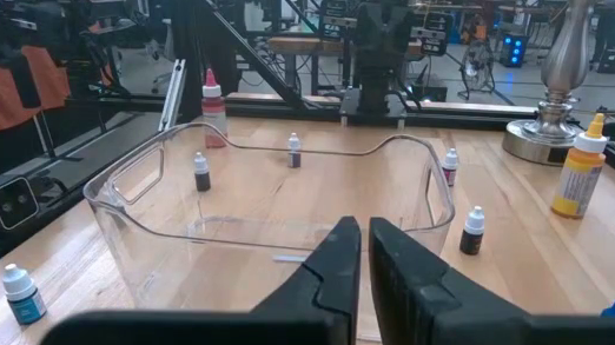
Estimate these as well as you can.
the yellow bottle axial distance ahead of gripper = 11.6 inches
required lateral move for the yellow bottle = right
